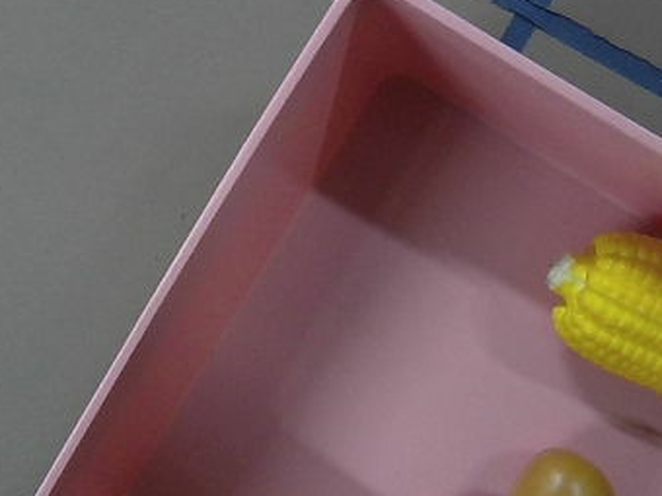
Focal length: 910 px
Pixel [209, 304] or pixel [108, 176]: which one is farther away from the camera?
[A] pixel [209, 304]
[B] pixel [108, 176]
[B]
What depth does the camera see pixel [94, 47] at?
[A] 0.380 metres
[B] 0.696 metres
[A]
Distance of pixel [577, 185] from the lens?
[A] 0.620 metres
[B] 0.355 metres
[B]
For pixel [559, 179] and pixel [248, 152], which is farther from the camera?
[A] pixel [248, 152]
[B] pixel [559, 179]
[B]
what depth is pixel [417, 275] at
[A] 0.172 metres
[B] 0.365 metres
[B]
